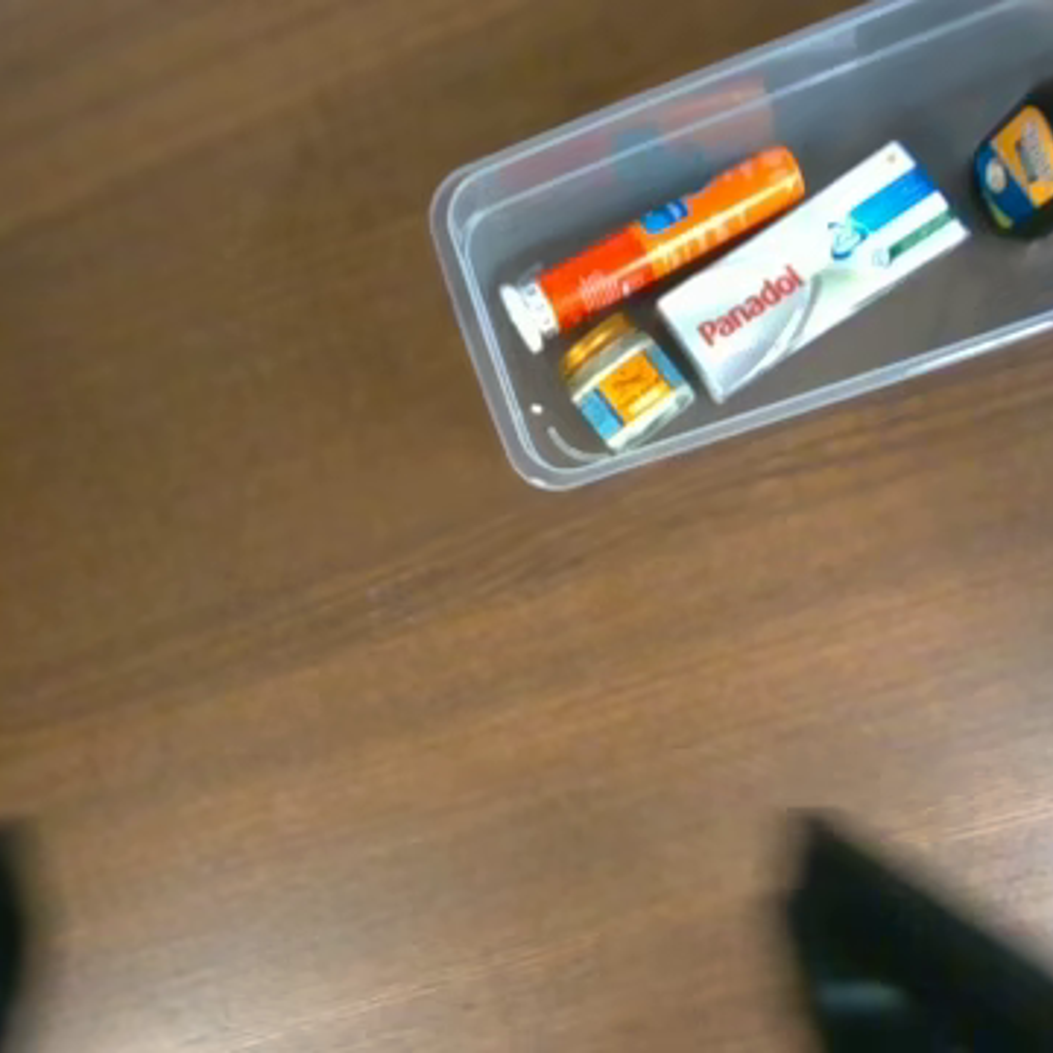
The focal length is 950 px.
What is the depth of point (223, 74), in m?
0.506
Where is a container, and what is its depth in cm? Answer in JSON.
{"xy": [911, 71], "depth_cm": 40.1}
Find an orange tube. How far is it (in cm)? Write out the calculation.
Location: (700, 220)
Edge pixels: (513, 322), (801, 173)
Span in pixels = sqrt((801 - 513)^2 + (322 - 173)^2) = 324 px
Physical span: about 14.3 cm
Distance from the camera = focal length * physical span / span in pixels = 950 * 14.3 / 324 = 41.9 cm
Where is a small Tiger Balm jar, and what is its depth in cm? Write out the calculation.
Location: (630, 390)
Edge pixels: (586, 337), (659, 429)
Span in pixels = sqrt((659 - 586)^2 + (429 - 337)^2) = 117 px
Physical span: about 5.3 cm
Distance from the camera = focal length * physical span / span in pixels = 950 * 5.3 / 117 = 43.0 cm
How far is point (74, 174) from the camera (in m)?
0.518
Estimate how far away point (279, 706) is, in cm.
47.4
